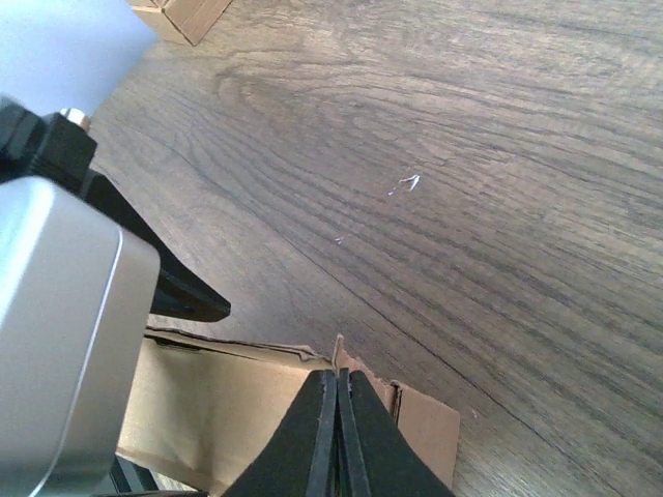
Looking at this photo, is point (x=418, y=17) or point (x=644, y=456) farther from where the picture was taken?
The more distant is point (x=418, y=17).
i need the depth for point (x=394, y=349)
Estimated at 8.9 inches.
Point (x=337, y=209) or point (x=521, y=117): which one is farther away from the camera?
It would be point (x=337, y=209).
